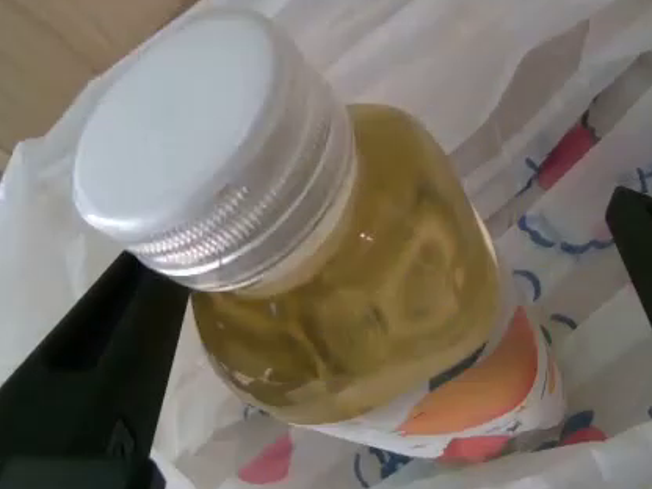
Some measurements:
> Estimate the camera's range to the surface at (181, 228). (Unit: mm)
Its depth is about 70 millimetres.
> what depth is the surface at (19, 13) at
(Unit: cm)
The surface at (19, 13) sits about 46 centimetres away.
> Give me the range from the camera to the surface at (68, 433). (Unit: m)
Maybe 0.07 metres.
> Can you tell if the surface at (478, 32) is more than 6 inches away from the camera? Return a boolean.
true
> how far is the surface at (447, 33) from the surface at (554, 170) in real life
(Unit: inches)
Approximately 3 inches.
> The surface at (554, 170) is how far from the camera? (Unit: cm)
That's 22 centimetres.
